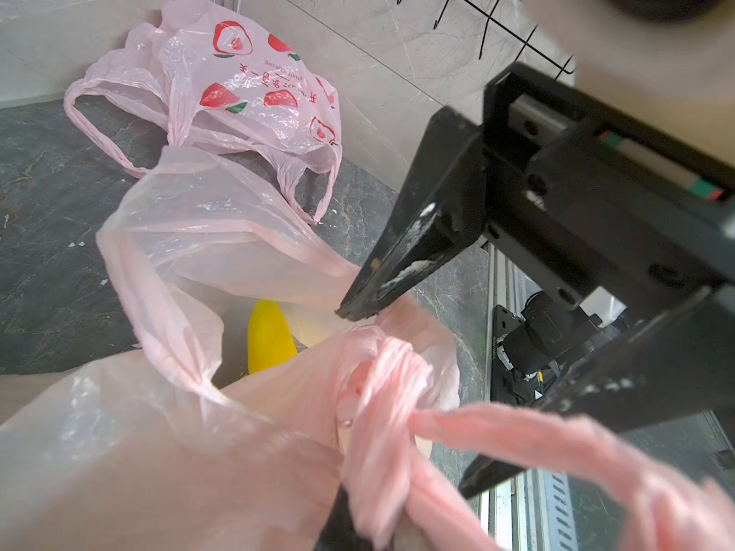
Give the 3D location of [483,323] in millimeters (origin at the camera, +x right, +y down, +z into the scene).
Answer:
(202, 77, 528)

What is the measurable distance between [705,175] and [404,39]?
0.64 meters

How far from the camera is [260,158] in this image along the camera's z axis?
534 mm

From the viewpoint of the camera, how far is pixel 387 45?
1.918ft

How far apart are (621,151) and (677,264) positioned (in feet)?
0.10

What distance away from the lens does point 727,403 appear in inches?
2.71

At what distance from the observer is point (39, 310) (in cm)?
27.7

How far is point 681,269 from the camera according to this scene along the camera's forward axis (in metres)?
0.07

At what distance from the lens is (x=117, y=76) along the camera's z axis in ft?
1.38

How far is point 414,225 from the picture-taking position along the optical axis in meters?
0.11

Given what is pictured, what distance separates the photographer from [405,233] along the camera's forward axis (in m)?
0.11

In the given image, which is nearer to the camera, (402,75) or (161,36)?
(161,36)

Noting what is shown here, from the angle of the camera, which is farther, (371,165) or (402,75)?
(371,165)

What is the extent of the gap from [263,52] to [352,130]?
0.23 m

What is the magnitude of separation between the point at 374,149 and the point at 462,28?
274mm

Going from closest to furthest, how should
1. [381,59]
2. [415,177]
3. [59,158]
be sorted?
1. [415,177]
2. [59,158]
3. [381,59]

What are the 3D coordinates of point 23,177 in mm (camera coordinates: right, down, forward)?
(-368, -99, 341)
